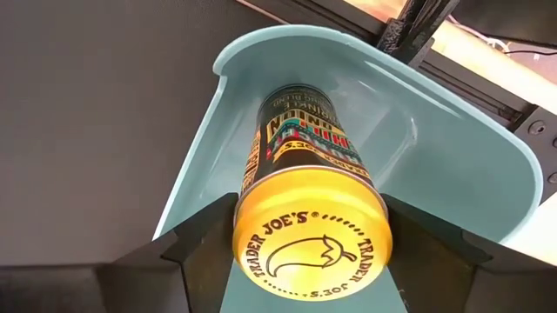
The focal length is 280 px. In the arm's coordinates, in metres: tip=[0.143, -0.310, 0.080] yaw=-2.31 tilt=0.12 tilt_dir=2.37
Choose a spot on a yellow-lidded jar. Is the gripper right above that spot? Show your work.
Yellow-lidded jar: pixel (310, 228)
Spot straight below the gripper: (306, 205)
Error right in the image ≈ -0.003 m
Error up in the image ≈ 0.016 m (as if seen from straight overhead; perspective puts the point's pixel below the landing spot)
Image right, in the arm's axes = (cos(yaw), sin(yaw)) = (cos(-2.31), sin(-2.31)) = (-0.674, -0.739)
Image up, in the arm's axes = (-sin(yaw), cos(yaw)) = (0.739, -0.674)
Move = error right × image right + error up × image up = -0.003 × (-0.674, -0.739) + 0.016 × (0.739, -0.674) = (0.014, -0.009) m
Target = tip + move = (0.143, -0.310) + (0.014, -0.009) = (0.157, -0.319) m
Length of the move = √(0.014² + (-0.009)²) = 0.017 m
Lined up (within 0.02 m)? 0.017 < 0.02, so yes
